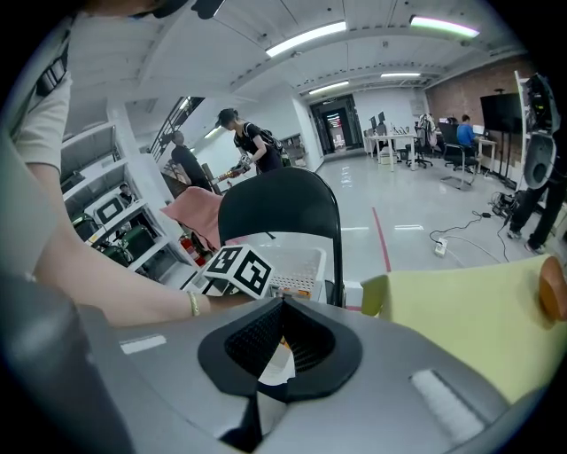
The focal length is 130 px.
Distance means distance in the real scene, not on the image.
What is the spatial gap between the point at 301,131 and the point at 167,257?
4080 millimetres

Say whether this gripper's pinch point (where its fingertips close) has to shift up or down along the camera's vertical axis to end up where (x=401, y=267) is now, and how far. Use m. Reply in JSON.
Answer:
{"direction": "down", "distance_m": 0.195}

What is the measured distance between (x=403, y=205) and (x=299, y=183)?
1.656m

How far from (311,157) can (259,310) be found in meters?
4.258

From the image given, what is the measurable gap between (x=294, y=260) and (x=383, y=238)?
1.073 m

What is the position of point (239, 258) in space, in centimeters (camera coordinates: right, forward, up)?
(-6.1, 17.7, -3.7)

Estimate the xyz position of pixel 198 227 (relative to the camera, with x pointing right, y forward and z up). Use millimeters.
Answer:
(-687, 961, 31)

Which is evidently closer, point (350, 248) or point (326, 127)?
point (350, 248)

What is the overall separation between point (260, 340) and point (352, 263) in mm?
1029

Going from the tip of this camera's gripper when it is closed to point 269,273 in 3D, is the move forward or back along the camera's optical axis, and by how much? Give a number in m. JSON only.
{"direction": "forward", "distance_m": 0.097}

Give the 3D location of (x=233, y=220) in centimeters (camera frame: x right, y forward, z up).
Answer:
(-18.1, 45.8, 3.9)

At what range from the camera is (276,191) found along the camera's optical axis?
36.9 cm

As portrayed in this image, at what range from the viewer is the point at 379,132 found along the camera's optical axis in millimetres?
2273

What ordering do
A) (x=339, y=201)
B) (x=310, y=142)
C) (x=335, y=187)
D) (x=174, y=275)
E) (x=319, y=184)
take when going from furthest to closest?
(x=310, y=142), (x=335, y=187), (x=339, y=201), (x=174, y=275), (x=319, y=184)

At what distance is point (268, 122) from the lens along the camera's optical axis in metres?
3.241

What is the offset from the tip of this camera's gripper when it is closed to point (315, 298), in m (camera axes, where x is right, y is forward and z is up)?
(0.056, 0.087, -0.051)

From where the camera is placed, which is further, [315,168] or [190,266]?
[315,168]

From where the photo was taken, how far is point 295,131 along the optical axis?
3.208 m

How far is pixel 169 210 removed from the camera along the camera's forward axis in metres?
0.809

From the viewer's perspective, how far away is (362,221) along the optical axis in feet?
4.277

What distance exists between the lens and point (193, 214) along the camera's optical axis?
2.786 feet

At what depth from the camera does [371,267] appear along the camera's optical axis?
33.21 inches

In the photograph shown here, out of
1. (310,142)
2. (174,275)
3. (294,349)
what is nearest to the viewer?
(294,349)

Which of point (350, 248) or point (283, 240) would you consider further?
point (283, 240)

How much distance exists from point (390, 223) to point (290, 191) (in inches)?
50.66

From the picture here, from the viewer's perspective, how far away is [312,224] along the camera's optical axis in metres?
0.336

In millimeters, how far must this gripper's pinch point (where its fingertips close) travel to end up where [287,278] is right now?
301
